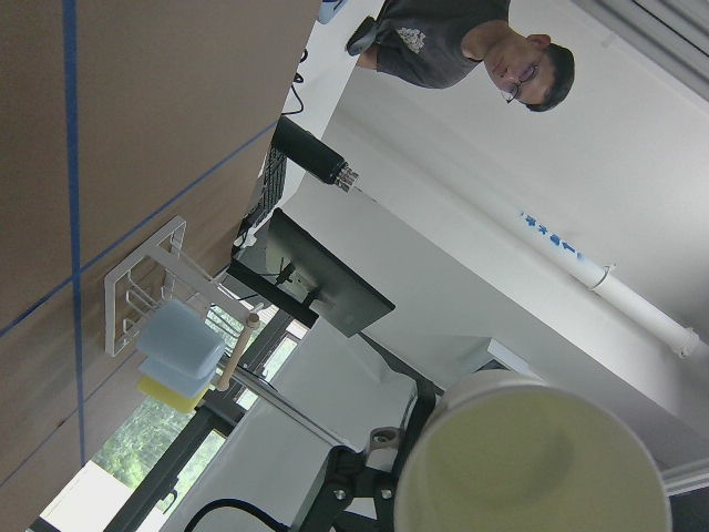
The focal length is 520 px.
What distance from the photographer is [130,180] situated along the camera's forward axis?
513 millimetres

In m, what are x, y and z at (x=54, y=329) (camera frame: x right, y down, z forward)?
(-0.335, 0.068, 0.574)

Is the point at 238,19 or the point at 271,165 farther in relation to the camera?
the point at 271,165

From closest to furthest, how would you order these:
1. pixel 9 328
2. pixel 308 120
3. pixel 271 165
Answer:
pixel 9 328 < pixel 271 165 < pixel 308 120

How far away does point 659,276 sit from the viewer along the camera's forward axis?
109.15 inches

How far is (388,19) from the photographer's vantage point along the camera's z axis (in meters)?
1.557

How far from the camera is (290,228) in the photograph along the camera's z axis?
1.052 metres

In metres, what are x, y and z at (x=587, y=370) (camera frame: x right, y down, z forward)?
(1.150, 0.503, 2.545)

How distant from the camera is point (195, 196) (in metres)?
0.702

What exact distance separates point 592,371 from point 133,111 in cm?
257.4

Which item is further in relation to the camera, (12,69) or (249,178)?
(249,178)

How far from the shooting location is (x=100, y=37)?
350 mm

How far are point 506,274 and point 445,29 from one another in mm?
1335

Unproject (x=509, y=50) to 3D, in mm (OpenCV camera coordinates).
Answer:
(439, -624, 1469)

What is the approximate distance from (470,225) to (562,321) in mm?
649

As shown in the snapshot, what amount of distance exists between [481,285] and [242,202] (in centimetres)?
178.5

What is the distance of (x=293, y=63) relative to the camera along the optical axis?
2.320ft

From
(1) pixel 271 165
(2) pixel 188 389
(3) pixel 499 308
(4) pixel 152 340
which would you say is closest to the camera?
(4) pixel 152 340

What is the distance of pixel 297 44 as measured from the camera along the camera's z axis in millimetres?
675

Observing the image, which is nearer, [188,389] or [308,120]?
[188,389]

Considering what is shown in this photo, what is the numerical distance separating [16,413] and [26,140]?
423 mm

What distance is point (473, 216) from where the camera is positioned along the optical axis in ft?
8.724

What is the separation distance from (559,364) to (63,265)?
2521 millimetres
